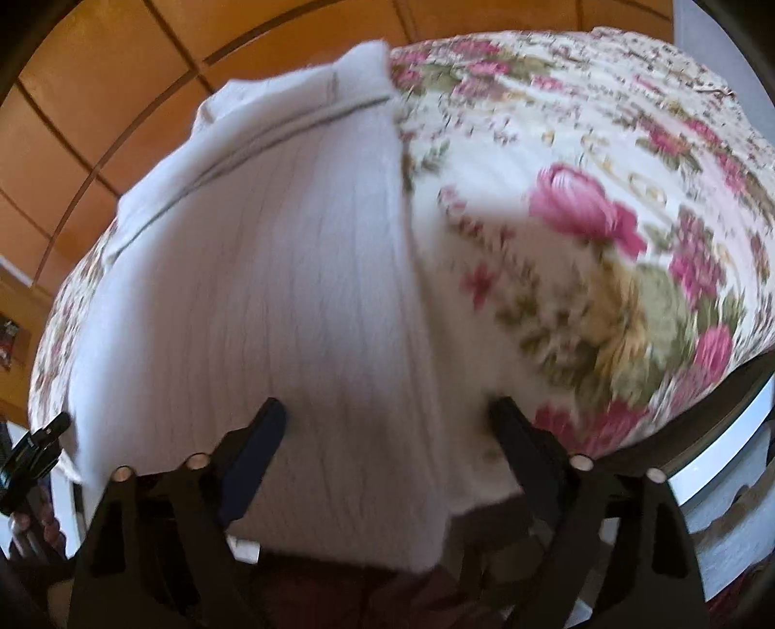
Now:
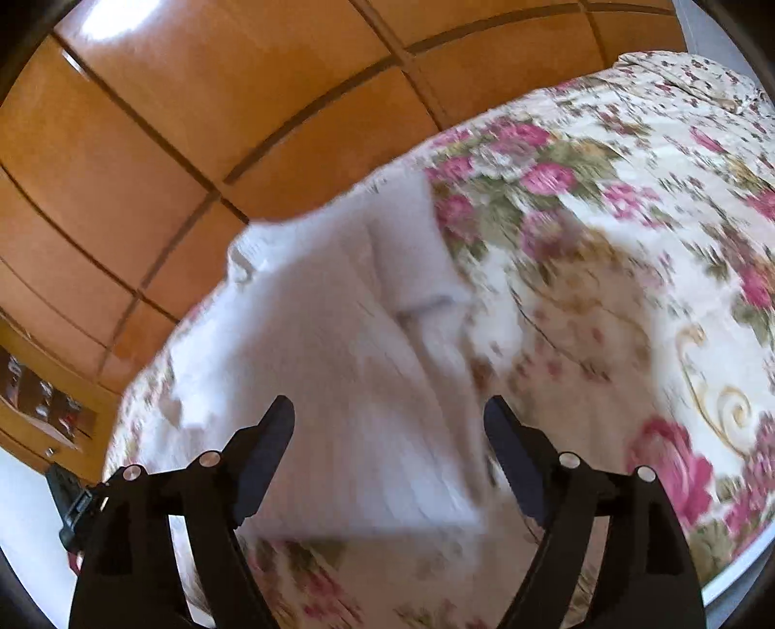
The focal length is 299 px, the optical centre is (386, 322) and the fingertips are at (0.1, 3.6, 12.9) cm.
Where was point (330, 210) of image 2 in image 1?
[300, 72]
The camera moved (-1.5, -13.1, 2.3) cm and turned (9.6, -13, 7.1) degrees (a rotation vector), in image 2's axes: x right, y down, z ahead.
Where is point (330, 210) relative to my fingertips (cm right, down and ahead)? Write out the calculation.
Match in image 1: (300, 72)
Lens distortion: too large to triangulate
Estimated depth ≈ 32.9 cm
Right of the camera ≈ -6.6 cm
Down from the camera ≈ -13.1 cm
Offset = (right, down, depth) - fingertips = (-6.6, -13.1, 32.9) - (0.1, 3.6, 12.9) = (-6.7, -16.7, 20.0) cm
Between the fingers? no
